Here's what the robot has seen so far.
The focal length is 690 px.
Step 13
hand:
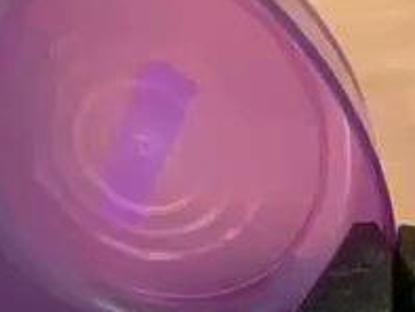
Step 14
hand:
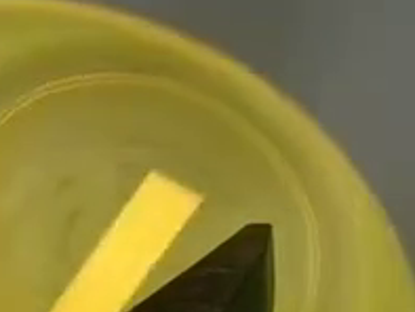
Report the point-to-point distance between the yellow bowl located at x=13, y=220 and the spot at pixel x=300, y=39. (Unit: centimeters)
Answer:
Around 7 cm.
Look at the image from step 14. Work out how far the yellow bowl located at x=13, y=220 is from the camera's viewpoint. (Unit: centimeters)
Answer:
15 cm from the camera.
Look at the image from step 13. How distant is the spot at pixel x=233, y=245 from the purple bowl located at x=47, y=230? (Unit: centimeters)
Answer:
They're about 4 cm apart.
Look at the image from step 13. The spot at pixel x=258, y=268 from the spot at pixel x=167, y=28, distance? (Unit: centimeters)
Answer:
Close to 5 cm.
